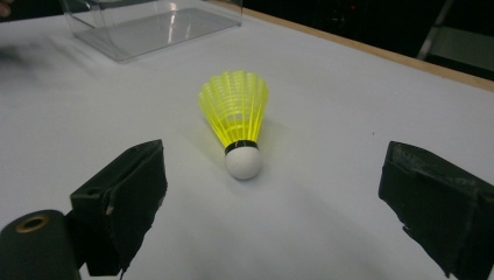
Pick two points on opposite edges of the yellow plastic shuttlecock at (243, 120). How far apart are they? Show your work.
Physical size ≈ 7.7 cm
Opposite edges: (223, 72), (260, 158)
Size in pixels = √((260 - 223)² + (158 - 72)²) = 94 px
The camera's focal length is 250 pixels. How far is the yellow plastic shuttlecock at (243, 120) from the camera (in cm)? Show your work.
Depth = focal length · physical size / size in pixels = 250 · 7.7 / 94 = 20.5 cm
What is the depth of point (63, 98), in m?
0.273
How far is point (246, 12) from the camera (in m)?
0.539
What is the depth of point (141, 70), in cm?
33.0
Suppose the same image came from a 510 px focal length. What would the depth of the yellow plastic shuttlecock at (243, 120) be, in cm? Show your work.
Depth = focal length · physical size / size in pixels = 510 · 7.7 / 94 = 41.8 cm
